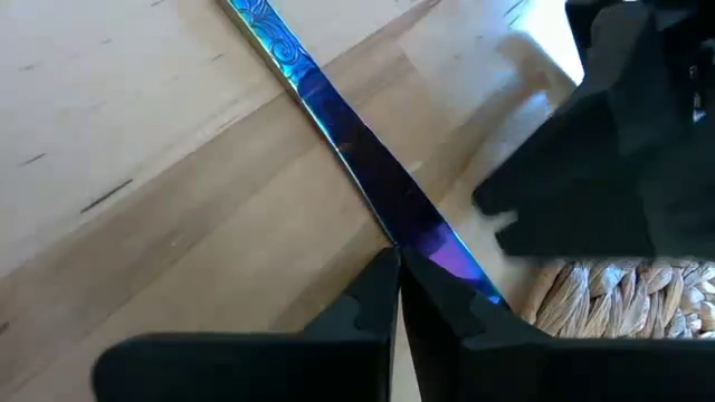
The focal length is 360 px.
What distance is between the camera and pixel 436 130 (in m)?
0.120

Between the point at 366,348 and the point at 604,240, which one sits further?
the point at 604,240

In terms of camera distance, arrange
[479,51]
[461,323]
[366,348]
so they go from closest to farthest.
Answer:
[366,348] < [461,323] < [479,51]

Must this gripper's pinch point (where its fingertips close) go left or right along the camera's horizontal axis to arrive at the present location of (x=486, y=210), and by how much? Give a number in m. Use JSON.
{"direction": "right", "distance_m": 0.031}

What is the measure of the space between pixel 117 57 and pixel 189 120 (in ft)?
0.061

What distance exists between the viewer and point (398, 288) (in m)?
0.084

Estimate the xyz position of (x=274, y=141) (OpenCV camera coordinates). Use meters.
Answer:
(-0.022, -0.016, 0.092)

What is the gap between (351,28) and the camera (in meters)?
0.109

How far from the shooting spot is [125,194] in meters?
0.075

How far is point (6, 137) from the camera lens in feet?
0.217

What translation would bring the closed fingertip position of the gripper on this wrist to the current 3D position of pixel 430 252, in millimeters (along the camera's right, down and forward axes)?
(11, -4, 1)

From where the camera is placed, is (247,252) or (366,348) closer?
(366,348)

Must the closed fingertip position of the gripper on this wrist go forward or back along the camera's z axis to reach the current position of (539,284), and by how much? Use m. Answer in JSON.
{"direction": "forward", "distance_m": 0.022}

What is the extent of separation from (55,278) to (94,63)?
0.044m

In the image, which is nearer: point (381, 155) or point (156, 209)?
point (156, 209)

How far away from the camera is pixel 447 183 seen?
0.119 metres

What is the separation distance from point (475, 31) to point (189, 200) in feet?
0.396

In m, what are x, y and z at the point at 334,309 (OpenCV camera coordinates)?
(-0.005, 0.020, 0.068)

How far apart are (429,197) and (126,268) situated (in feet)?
0.270

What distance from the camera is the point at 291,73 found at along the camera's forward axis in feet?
0.311

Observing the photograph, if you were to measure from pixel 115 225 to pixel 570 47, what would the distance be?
7.72 inches

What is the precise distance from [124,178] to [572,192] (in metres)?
0.118

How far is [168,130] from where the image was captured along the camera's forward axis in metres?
0.080

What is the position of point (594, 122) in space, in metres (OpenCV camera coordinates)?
(0.068, -0.024, 0.104)

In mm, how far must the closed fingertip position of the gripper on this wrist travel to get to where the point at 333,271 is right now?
22

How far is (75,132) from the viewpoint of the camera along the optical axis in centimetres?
7.2

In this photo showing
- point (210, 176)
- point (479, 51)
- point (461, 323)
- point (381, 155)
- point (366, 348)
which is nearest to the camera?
point (366, 348)
